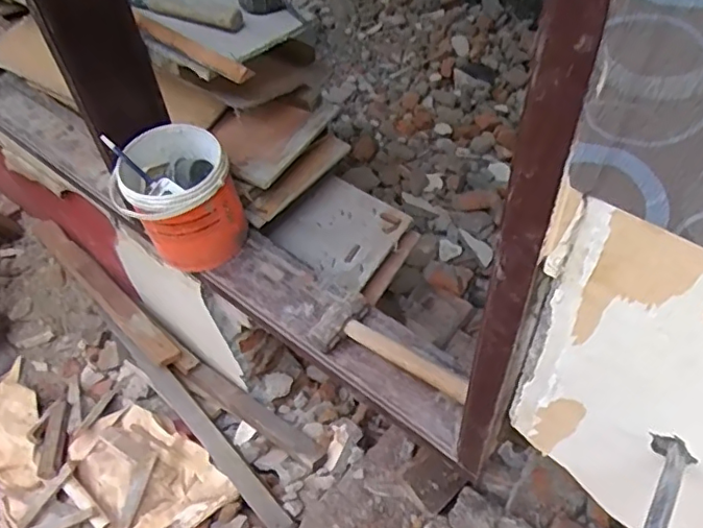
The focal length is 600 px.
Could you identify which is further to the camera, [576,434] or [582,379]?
[576,434]

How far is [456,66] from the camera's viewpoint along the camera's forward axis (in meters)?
2.410

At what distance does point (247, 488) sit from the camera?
131.6 centimetres

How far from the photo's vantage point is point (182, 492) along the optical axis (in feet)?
4.633

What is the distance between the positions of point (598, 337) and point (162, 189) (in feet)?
2.603

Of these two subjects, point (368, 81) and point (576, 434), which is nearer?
point (576, 434)

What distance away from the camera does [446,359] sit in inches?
38.11

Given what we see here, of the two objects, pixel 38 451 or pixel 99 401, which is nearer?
pixel 38 451

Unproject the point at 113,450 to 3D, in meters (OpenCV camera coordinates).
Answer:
(-0.582, 0.455, 1.464)

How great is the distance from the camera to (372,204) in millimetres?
1252

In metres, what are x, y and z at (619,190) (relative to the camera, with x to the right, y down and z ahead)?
(0.169, -0.046, 0.379)

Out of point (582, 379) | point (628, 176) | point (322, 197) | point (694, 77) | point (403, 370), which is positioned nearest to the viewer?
point (694, 77)

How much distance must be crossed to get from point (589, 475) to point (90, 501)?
118.5 cm

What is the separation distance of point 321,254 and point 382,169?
2.560 ft

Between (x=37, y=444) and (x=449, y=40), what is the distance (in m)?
2.138

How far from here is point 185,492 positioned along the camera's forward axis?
1.418 m

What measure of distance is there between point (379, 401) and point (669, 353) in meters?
0.536

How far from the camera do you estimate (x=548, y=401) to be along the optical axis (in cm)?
58.7

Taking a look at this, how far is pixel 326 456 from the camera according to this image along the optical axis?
1319 mm

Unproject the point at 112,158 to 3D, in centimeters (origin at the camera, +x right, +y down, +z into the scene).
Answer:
(-41.7, -18.4, 104.4)

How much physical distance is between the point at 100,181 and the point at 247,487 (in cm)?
74.0

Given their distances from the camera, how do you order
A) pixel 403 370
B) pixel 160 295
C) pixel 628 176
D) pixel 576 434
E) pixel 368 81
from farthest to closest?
1. pixel 368 81
2. pixel 160 295
3. pixel 403 370
4. pixel 576 434
5. pixel 628 176

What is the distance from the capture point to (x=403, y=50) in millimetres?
2552
